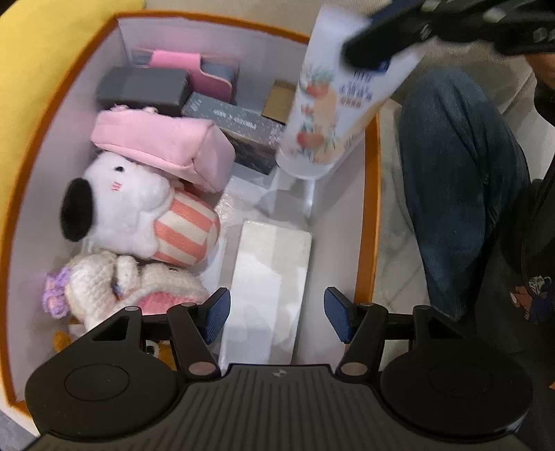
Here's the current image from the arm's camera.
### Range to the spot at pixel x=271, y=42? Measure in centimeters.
about 14.9 cm

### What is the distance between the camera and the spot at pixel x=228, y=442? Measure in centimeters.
about 3.8 cm

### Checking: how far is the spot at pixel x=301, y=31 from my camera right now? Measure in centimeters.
about 26.4 cm

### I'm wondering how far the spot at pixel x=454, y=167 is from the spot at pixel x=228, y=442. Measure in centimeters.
about 33.9 cm

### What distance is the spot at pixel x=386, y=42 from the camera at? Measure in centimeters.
about 7.6 cm

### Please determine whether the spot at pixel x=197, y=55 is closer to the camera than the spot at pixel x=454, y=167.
yes

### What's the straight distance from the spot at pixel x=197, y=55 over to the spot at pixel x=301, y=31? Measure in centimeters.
about 19.4 cm

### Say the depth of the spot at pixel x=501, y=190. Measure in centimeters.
about 23.7 cm

